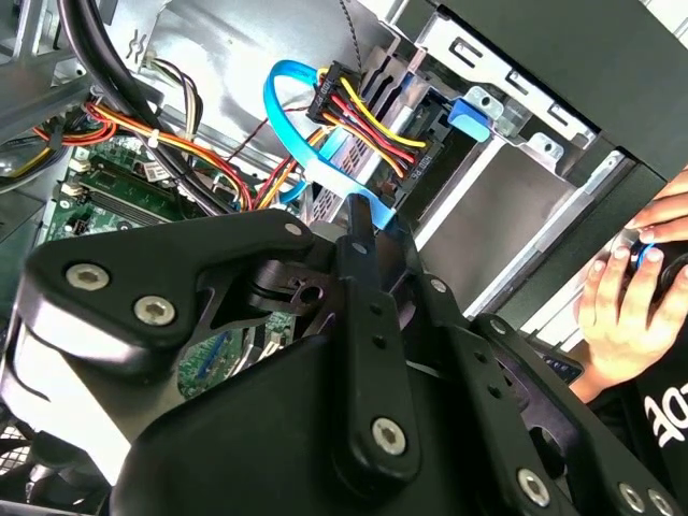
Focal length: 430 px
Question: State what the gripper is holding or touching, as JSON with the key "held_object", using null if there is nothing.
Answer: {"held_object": "blue flat cable"}

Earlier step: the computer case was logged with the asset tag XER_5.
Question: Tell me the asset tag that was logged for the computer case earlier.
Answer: The computer case's asset tag was logged as XER_5.

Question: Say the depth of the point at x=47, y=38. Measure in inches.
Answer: about 7.7 in

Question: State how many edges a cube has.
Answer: A cube has 12 edges.

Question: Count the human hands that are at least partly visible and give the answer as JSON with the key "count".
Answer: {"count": 2}

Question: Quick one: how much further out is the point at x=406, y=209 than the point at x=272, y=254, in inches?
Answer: about 3.4 in

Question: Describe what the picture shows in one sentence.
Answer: A black robotic gripper reaches into an open computer case with a green circuit board and colored wires, while a person's hands are visible at the right.

